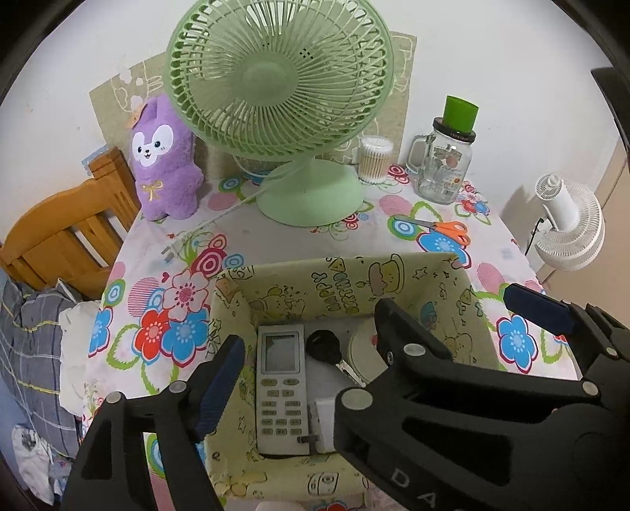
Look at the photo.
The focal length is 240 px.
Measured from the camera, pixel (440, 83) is 30.5 centimetres away.
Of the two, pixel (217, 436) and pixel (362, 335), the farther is pixel (362, 335).
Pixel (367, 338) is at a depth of 22.0 centimetres.
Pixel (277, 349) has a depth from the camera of 20.9 centimetres.
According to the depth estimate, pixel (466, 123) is 25.1 centimetres from the camera.
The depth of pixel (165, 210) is 33.8 centimetres.
